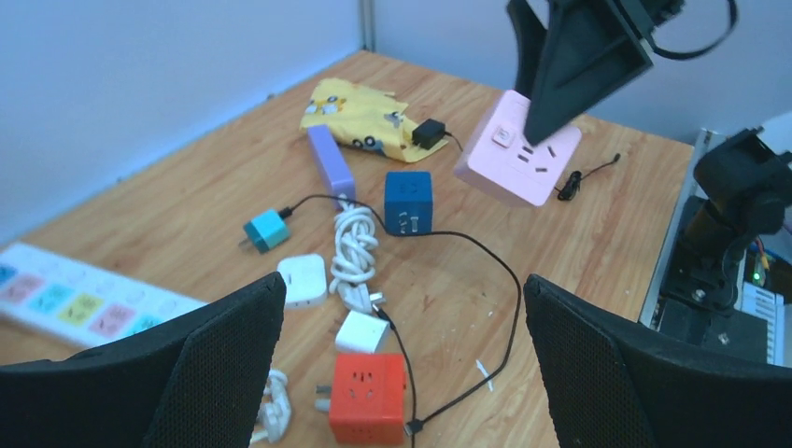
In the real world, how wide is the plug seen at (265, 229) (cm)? I'd put it at 4.3 centimeters.
